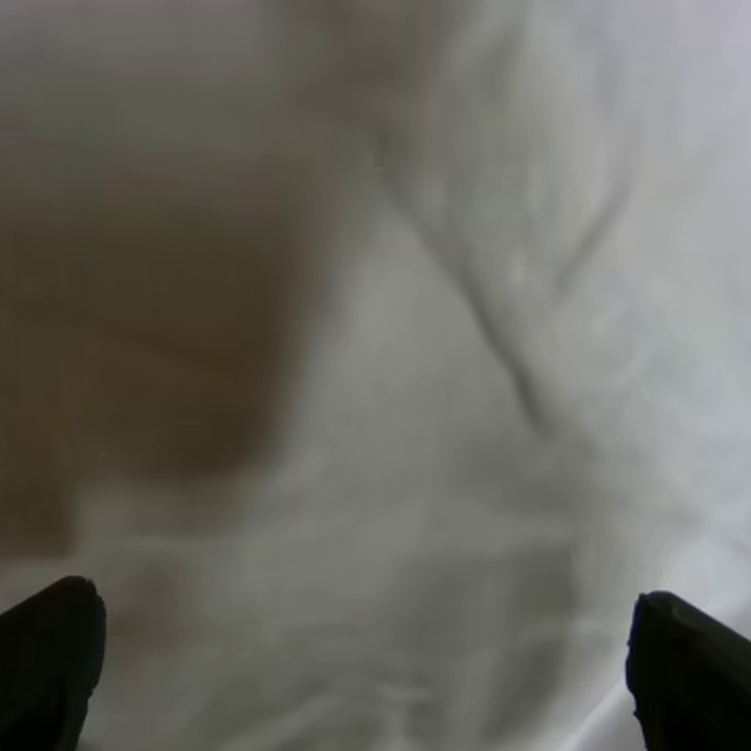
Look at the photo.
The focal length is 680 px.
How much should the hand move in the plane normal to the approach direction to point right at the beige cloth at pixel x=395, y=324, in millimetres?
right: 5 and up: 31
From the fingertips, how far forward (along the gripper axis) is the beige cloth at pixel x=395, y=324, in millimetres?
32
